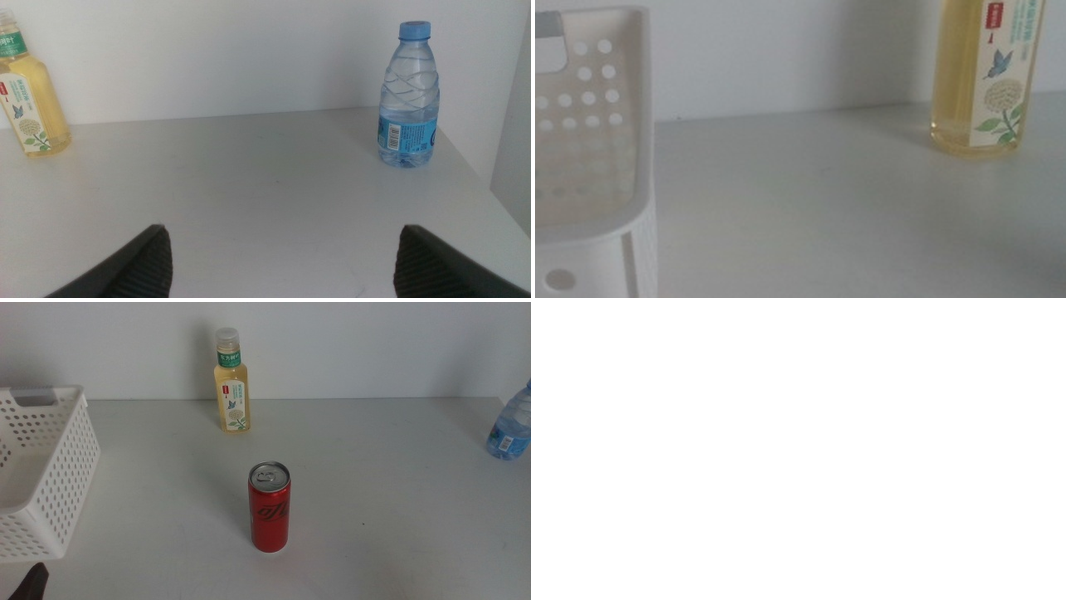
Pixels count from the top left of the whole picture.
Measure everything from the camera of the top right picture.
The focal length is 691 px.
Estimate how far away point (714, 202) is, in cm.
50.0
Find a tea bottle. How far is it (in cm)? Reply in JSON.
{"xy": [990, 51], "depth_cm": 48.1}
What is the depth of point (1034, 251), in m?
0.418
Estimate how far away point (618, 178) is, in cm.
46.3
